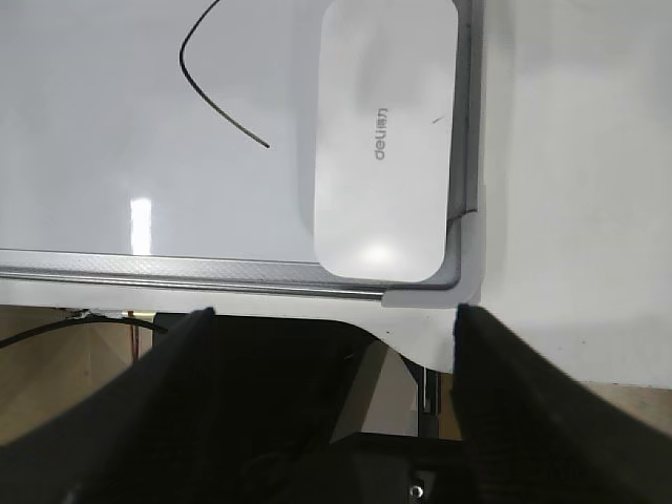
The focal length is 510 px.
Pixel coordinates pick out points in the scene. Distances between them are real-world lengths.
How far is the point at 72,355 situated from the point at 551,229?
1.364m

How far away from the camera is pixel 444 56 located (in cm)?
22.4

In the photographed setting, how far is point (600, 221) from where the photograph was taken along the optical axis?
0.253 meters

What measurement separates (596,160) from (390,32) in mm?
118

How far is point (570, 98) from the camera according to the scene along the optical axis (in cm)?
25.1

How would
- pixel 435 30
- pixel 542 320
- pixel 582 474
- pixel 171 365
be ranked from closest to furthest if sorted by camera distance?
1. pixel 582 474
2. pixel 171 365
3. pixel 435 30
4. pixel 542 320

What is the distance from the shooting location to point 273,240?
278 mm

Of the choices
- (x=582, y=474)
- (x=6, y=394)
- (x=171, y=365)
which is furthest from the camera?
(x=6, y=394)

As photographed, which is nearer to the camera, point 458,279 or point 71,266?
point 458,279

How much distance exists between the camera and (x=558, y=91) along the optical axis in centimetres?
25.2

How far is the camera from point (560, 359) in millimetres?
262

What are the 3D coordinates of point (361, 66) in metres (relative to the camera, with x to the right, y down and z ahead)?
(0.010, -0.074, 0.231)

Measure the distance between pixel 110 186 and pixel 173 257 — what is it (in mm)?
55

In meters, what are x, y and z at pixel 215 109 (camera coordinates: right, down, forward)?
(-0.066, -0.067, 0.279)

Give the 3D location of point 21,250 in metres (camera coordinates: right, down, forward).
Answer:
(-0.189, 0.010, 0.309)

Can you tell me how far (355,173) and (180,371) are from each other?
0.498 feet

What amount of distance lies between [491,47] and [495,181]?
0.066 meters

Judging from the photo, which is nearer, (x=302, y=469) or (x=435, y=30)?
(x=435, y=30)

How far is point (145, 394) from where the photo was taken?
0.271 feet

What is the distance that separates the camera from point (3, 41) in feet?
0.993

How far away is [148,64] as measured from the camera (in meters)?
0.285

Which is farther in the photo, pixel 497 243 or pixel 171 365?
pixel 497 243

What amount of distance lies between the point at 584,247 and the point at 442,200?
0.083 meters
